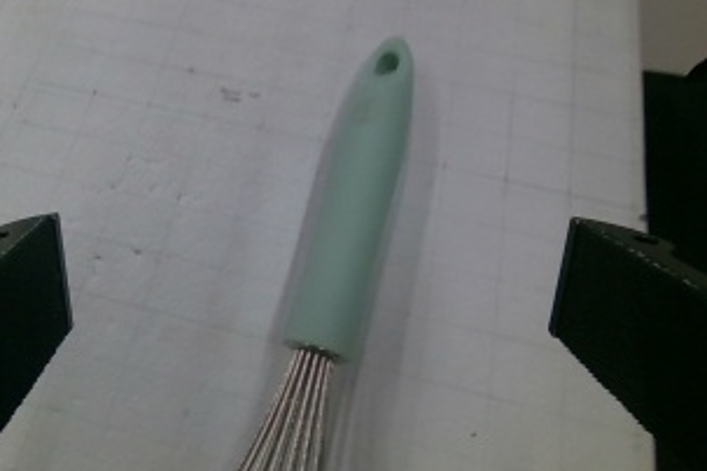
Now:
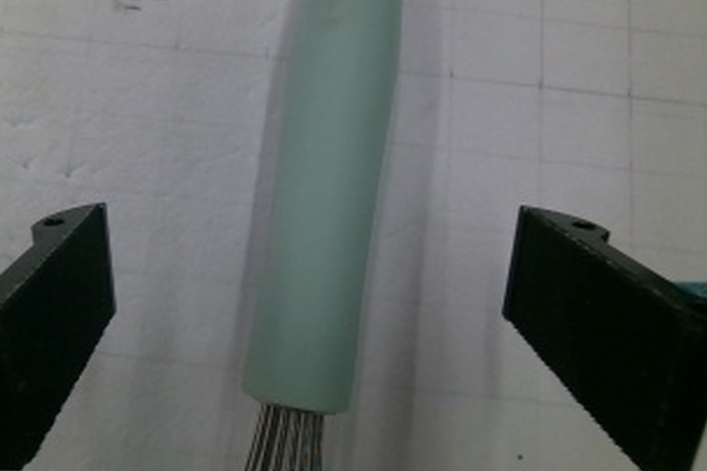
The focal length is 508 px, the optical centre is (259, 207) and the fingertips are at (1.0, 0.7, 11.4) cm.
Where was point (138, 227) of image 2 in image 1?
[221, 238]
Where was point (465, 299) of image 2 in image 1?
[441, 316]
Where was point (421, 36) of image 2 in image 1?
[425, 138]
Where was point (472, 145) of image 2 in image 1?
[455, 213]
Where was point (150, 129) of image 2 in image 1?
[237, 176]
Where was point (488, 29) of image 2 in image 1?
[472, 139]
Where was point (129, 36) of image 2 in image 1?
[231, 116]
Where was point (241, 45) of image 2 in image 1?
[304, 131]
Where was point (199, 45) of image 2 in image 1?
[276, 128]
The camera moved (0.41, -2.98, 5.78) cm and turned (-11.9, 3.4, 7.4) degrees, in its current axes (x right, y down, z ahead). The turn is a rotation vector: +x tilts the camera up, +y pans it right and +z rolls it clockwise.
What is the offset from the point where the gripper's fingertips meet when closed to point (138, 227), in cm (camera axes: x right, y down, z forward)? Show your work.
In image 1: (221, 238)
Lens distortion: small
Without the rotation = (221, 238) rotated by (11.9, -3.4, -7.4) degrees = (188, 139)
Shift in y = 139 - 227 = -88 px
Pixels from centre = 139 - 207 = -68 px
Depth = (focal length * move down - pixels from centre * move ahead) / shift = (508 * (-2.98) - (-68) * 5.78) / (-88) = (-1513.84 - (-393.04)) / (-88) = -1120.8 / (-88) = 12.7 cm
Right of the camera = (x - centre x) * depth / focal length = (138 - 259) * 12.7 / 508 = -3.0 cm
Down from the camera = (y - centre y) * depth / focal length = (227 - 207) * 12.7 / 508 = 0.5 cm
Offset = (right, down, depth) - fingertips = (-3.0, 0.5, 12.7) - (1.0, 0.7, 11.4) = (-4.0, -0.2, 1.3) cm
Would the fingertips close on that exact spot? maybe
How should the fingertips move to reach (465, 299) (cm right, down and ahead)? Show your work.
In image 1: (441, 316)
Lens distortion: small
Without the rotation = (441, 316) rotated by (11.9, -3.4, -7.4) degrees = (410, 187)
Shift in y = 187 - 299 = -112 px
Pixels from centre = 187 - 207 = -20 px
Depth = (focal length * move down - pixels from centre * move ahead) / shift = (508 * (-2.98) - (-20) * 5.78) / (-112) = (-1513.84 - (-115.6)) / (-112) = -1398.24 / (-112) = 12.5 cm
Right of the camera = (x - centre x) * depth / focal length = (465 - 259) * 12.5 / 508 = 5.1 cm
Down from the camera = (y - centre y) * depth / focal length = (299 - 207) * 12.5 / 508 = 2.3 cm
Offset = (right, down, depth) - fingertips = (5.1, 2.3, 12.5) - (1.0, 0.7, 11.4) = (4.1, 1.6, 1.1) cm
Would the fingertips close on that exact spot? maybe
